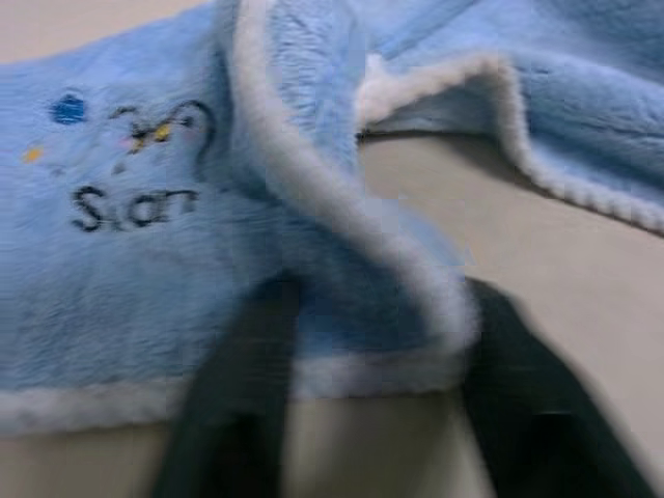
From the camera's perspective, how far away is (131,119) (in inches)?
5.33

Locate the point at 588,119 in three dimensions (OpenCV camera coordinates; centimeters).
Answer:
(7.2, -3.7, 11.3)

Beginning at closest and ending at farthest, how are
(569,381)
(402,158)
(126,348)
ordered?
(569,381) < (126,348) < (402,158)

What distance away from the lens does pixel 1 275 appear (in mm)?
99

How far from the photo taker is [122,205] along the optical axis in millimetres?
115

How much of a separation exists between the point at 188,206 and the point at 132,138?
0.04 m

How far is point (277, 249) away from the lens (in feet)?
0.33

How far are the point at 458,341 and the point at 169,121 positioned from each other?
4.35 inches

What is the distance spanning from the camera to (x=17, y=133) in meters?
0.12

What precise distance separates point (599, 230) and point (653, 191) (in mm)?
19

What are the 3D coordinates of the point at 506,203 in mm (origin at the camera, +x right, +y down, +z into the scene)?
(51, -14, 118)

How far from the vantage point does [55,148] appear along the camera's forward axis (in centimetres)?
13.0

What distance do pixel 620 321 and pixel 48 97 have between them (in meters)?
0.19

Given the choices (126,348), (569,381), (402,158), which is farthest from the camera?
(402,158)

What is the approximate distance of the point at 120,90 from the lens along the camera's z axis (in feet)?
0.47

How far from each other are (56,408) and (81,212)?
0.180ft

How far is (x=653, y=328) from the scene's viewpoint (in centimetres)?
9.7

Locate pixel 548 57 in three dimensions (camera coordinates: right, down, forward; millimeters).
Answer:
(61, -54, 113)

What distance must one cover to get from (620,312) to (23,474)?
5.38 inches

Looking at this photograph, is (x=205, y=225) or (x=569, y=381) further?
(x=205, y=225)

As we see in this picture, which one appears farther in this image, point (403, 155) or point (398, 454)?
point (403, 155)

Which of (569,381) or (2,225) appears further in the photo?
(2,225)

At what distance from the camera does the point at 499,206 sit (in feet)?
0.38
